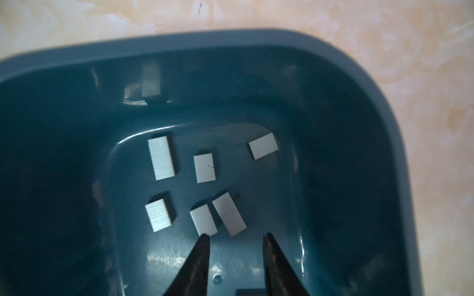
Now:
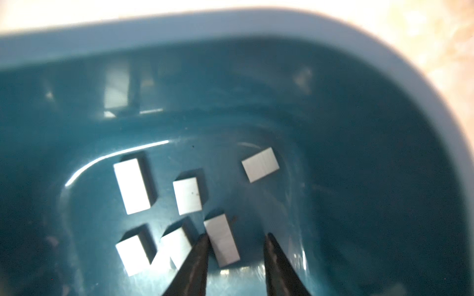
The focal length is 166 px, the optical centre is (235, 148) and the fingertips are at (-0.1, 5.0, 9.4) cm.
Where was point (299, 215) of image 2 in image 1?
[293, 189]
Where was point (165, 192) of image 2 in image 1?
[185, 165]
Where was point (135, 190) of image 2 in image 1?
[163, 162]
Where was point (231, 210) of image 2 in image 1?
[238, 183]
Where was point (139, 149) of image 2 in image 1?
[168, 128]
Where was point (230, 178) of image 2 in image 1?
[238, 156]
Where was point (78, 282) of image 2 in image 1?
[112, 236]
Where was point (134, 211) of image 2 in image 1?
[162, 178]
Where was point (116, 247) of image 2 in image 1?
[145, 207]
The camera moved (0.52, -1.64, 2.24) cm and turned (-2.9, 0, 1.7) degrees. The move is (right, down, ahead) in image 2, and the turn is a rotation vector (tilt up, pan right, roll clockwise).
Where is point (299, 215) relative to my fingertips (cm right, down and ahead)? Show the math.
In image 1: (293, 189)
Lens distortion: small
Without the rotation = (293, 189) rotated by (2.9, 0, -1.7) degrees = (293, 178)
Shift in y = 178 - 215 = -37 px
Pixels from centre = 178 - 148 = 30 px
Depth = (focal length * move down - pixels from centre * move ahead) / shift = (166 * (-1.64) - 30 * 2.24) / (-37) = (-272.24 - 67.2) / (-37) = -339.44 / (-37) = 9.2 cm
Right of the camera ~ 3.5 cm
Down from the camera ~ 3.5 cm
From the fingertips = (right, down, depth) - fingertips = (3.5, 3.5, 9.2) - (-0.1, 5.0, 9.4) = (3.6, -1.5, -0.2) cm
Would closing now pinch that exact spot? maybe
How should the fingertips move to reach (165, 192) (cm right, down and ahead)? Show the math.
In image 1: (185, 165)
Lens distortion: small
Without the rotation = (185, 165) rotated by (2.9, 0, -1.7) degrees = (186, 158)
Shift in y = 158 - 192 = -34 px
Pixels from centre = 158 - 148 = 10 px
Depth = (focal length * move down - pixels from centre * move ahead) / shift = (166 * (-1.64) - 10 * 2.24) / (-34) = (-272.24 - 22.4) / (-34) = -294.64 / (-34) = 8.7 cm
Right of the camera ~ -3.7 cm
Down from the camera ~ 2.1 cm
From the fingertips = (right, down, depth) - fingertips = (-3.7, 2.1, 8.7) - (-0.1, 5.0, 9.4) = (-3.6, -2.9, -0.7) cm
Would closing now pinch that exact spot? no
